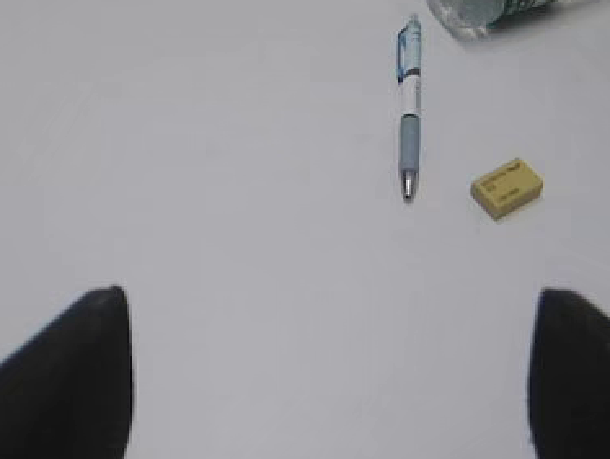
How big is the gap between the gripper tips and the pen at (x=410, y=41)? A rough figure will do. Don't use digits. -> three hundred ninety-six millimetres
Looking at this frame, how far are the fingertips from the yellow eraser at (x=511, y=185)? A rough figure will do. Don't use digits. -> three hundred seventeen millimetres
